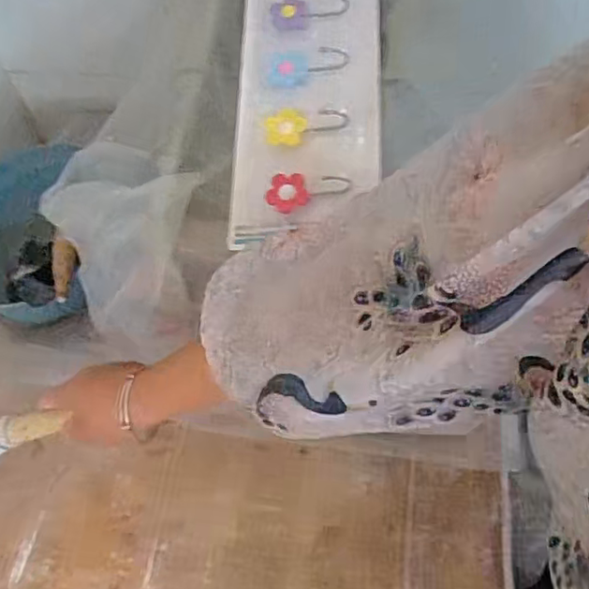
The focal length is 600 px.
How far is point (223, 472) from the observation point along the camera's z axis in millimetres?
675

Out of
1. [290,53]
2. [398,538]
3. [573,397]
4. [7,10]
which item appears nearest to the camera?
[573,397]

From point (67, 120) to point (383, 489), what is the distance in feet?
3.02

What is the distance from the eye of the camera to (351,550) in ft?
2.09

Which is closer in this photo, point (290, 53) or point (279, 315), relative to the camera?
point (279, 315)

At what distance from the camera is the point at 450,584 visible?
0.61 meters

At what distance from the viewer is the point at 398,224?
0.35 m

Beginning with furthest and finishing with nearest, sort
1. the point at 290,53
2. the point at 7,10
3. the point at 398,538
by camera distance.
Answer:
the point at 7,10, the point at 398,538, the point at 290,53

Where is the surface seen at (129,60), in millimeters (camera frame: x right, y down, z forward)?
(-294, -419, 1039)

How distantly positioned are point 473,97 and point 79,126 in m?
0.77

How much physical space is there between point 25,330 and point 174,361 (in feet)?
1.14

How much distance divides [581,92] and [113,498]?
2.076ft

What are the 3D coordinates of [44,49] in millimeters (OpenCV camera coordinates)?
(-439, -432, 1022)

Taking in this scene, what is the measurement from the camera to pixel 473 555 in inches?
24.46

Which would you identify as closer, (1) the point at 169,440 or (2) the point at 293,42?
(2) the point at 293,42

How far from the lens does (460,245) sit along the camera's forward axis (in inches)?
11.64

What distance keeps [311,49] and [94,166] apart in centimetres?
23.9

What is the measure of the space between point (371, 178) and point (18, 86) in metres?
0.83

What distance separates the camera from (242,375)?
0.43 meters

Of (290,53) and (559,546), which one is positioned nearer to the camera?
(559,546)

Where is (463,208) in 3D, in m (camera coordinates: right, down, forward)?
(0.085, -0.044, 0.297)

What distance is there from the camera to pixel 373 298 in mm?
368

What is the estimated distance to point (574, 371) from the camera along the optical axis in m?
0.28
